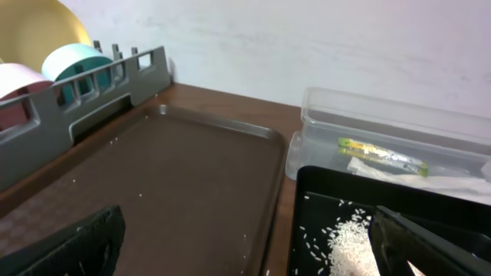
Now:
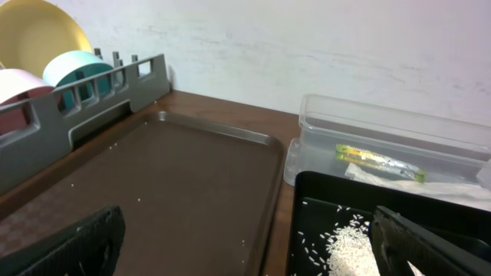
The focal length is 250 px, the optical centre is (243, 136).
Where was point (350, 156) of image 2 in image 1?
[353, 150]
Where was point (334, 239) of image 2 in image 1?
[336, 234]
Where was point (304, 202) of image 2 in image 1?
[306, 197]
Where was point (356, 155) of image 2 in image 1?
[359, 148]
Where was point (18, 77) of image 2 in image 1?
[17, 72]
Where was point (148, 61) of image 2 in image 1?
[148, 54]
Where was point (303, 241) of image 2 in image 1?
[304, 236]
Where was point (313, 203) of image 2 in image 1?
[315, 197]
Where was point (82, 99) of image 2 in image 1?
[82, 93]
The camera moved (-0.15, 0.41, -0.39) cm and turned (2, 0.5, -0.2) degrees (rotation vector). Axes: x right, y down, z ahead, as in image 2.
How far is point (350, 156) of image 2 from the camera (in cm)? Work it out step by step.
Match in image 1: (353, 150)
Lens distortion: small
Without the rotation = (353, 150) rotated by (-2, -0.5, 0.2) degrees = (351, 159)
Shift in y = 159 - 156 = 3 px, too small to triangulate
Depth by eye ≈ 38.1 cm
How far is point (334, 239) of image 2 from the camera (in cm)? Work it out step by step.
Match in image 1: (336, 234)
Lens distortion: small
Without the rotation = (336, 234) rotated by (-2, -0.5, 0.2) degrees = (334, 244)
Shift in y = 244 - 239 = 5 px, too small to triangulate
Depth by eye ≈ 30.0 cm
